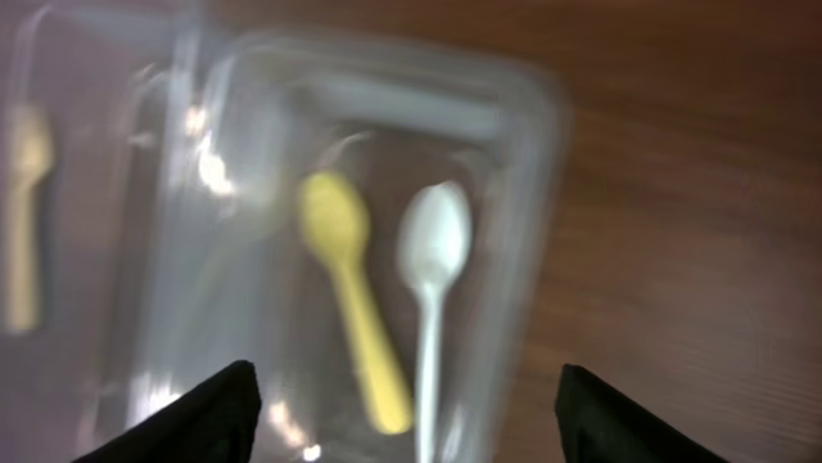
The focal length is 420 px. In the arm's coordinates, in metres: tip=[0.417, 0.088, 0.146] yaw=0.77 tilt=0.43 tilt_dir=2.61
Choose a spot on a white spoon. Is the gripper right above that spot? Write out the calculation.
White spoon: at (434, 230)
Going straight down, the gripper lands at: (439, 287)
Offset right in the image ≈ -0.003 m
Offset up in the image ≈ 0.033 m
Image right, in the arm's axes = (cos(yaw), sin(yaw)) = (cos(0.77), sin(0.77)) = (0.718, 0.696)
Image up, in the arm's axes = (-sin(yaw), cos(yaw)) = (-0.696, 0.718)
Move = offset right * image right + offset up * image up = -0.003 * (0.718, 0.696) + 0.033 * (-0.696, 0.718) = (-0.025, 0.022) m
Goal = tip + move = (0.417, 0.088) + (-0.025, 0.022) = (0.392, 0.110) m
Distance to move = sqrt((-0.025)^2 + 0.022^2) = 0.033 m
Lined up (within 0.02 m)? 0.033 >= 0.02, so no
